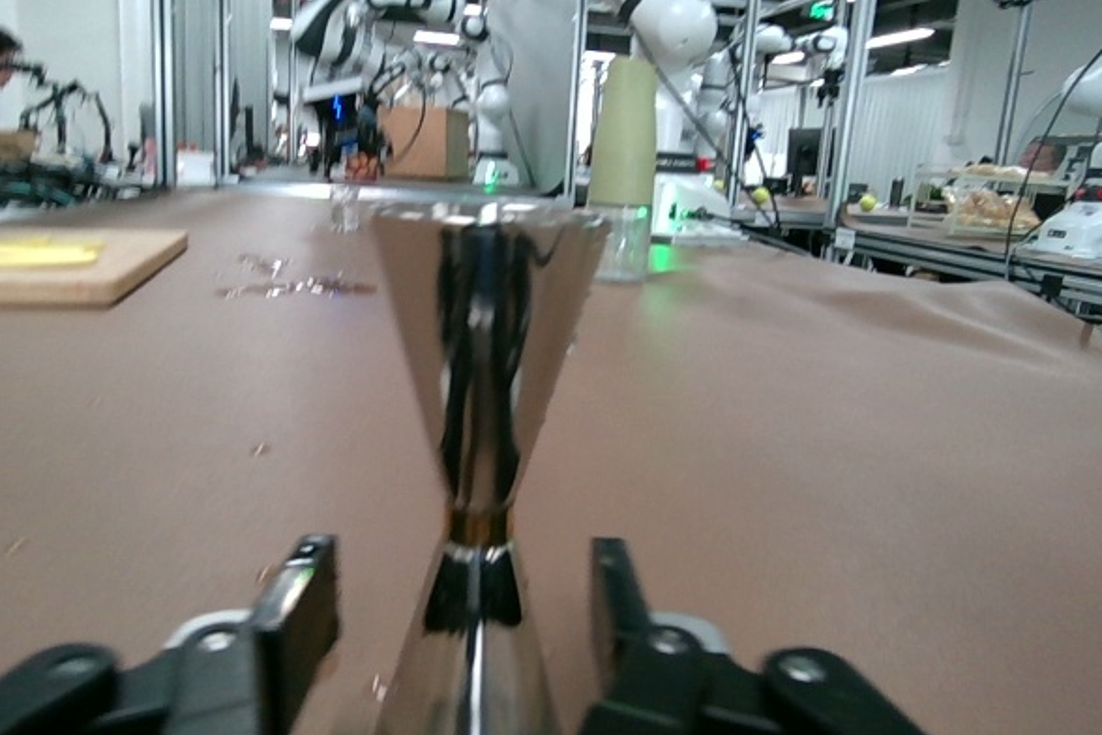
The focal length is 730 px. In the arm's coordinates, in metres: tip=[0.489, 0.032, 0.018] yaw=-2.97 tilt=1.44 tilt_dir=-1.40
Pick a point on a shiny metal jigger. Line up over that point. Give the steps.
Shiny metal jigger: pixel (475, 383)
Going straight down, the gripper lands at: (459, 691)
Error right in the image ≈ 0.003 m
Error up in the image ≈ -0.029 m (measured in the arm's xy plane; from this camera angle, the point appears above the landing spot)
Image right, in the arm's axes = (cos(yaw), sin(yaw)) = (cos(-2.97), sin(-2.97)) = (-0.985, -0.171)
Image up, in the arm's axes = (-sin(yaw), cos(yaw)) = (0.171, -0.985)
Move = error right × image right + error up × image up = 0.003 × (-0.985, -0.171) + (-0.029) × (0.171, -0.985) = (-0.008, 0.028) m
Target = tip + move = (0.489, 0.032) + (-0.008, 0.028) = (0.481, 0.060) m
Distance to move = √((-0.008)² + 0.028²) = 0.029 m
Already lined up (within 0.02 m)? 0.029 ≥ 0.02, so no
